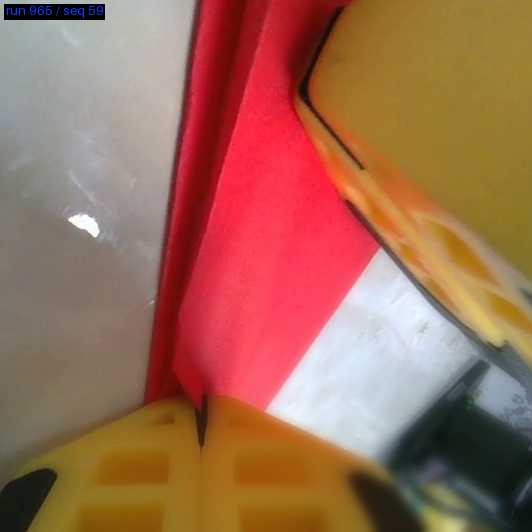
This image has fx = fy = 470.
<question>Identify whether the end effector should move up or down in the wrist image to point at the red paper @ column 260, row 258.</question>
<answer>The answer is up.</answer>
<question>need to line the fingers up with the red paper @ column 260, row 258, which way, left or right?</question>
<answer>Right for the red paper @ column 260, row 258.</answer>
